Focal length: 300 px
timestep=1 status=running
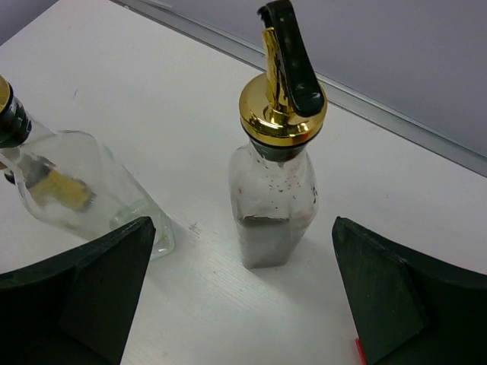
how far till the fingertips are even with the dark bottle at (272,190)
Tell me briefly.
Looks like 1.6 cm.

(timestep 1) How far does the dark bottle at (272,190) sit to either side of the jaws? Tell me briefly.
Best guess: 1.6 cm to the right.

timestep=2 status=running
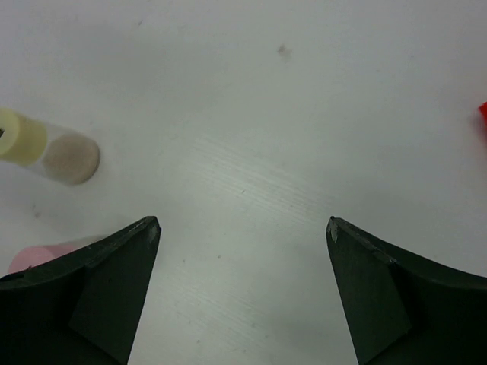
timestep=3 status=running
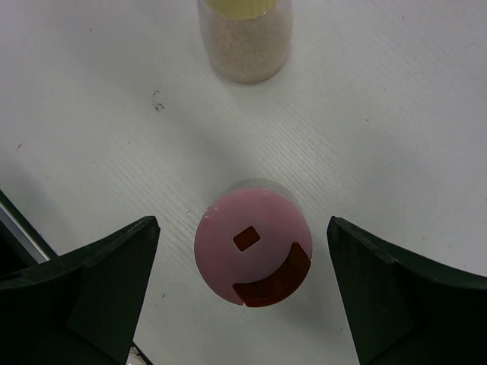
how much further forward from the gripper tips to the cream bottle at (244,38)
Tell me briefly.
Something like 8.4 cm.

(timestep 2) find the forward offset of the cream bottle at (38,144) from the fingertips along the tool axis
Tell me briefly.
Looks like 12.5 cm.

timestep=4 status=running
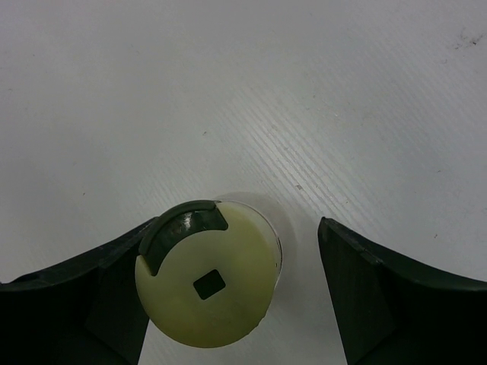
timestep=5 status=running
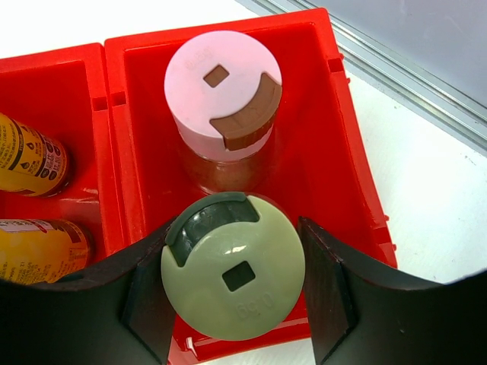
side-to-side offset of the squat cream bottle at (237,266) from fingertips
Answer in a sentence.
It comes to 0.1 cm to the left.

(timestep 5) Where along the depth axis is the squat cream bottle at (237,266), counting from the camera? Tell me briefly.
Approximately 9.1 cm.

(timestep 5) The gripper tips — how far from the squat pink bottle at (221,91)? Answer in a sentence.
The squat pink bottle at (221,91) is 6.5 cm away.

